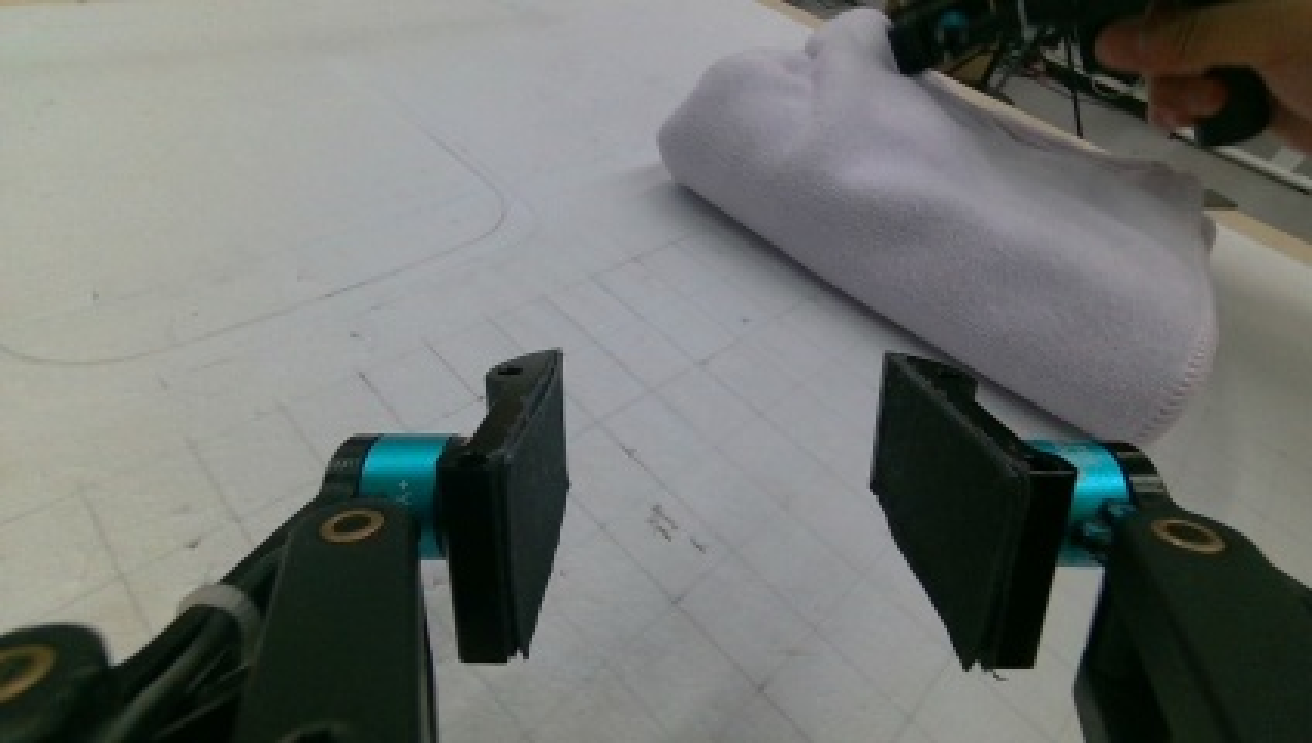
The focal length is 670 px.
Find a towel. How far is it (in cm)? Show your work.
Pixel: (957, 218)
Opposite edges: (709, 72), (1213, 343)
Size in the image = sqrt((1213 - 709)^2 + (343 - 72)^2) = 572 px
Actual size ≈ 18.5 cm
Depth = focal length * actual size / size in the image = 670 * 18.5 / 572 = 21.7 cm
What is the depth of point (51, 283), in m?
0.17
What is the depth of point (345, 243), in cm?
20.7
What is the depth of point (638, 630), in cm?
13.7
